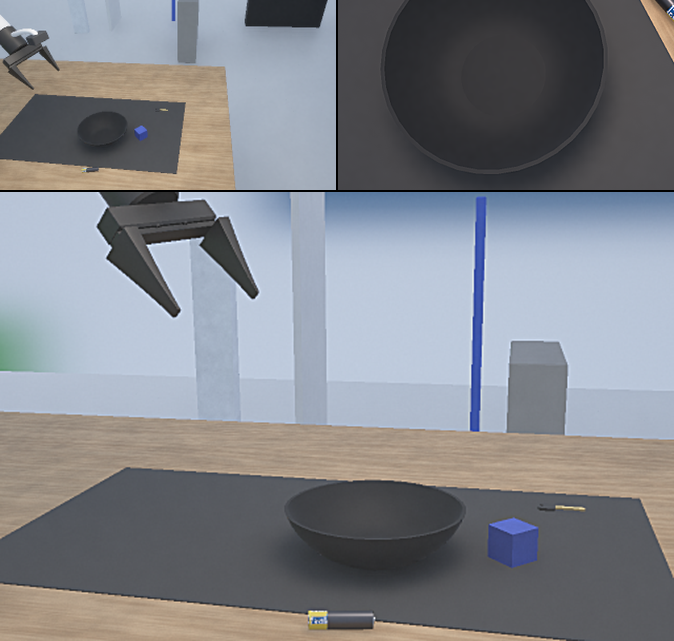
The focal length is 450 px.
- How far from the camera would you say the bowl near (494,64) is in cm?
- 38.4 centimetres
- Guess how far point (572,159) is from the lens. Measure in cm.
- 35.7 centimetres
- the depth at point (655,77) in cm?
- 36.1 centimetres
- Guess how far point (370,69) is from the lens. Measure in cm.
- 40.7 centimetres
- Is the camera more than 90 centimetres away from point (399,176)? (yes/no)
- No
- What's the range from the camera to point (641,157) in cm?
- 34.8 centimetres
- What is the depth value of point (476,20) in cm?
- 39.0 centimetres
